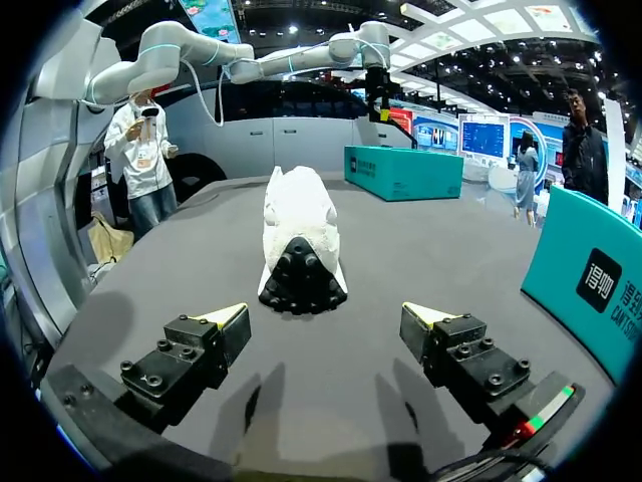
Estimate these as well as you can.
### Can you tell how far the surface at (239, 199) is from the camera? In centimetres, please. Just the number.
60.6

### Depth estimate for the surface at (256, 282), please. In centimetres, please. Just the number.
23.7

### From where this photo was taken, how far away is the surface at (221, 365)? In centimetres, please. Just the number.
7.2

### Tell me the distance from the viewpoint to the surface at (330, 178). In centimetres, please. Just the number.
89.6

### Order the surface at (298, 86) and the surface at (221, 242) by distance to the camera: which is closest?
surface at (221, 242)

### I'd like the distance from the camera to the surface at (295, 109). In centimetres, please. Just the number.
240.0

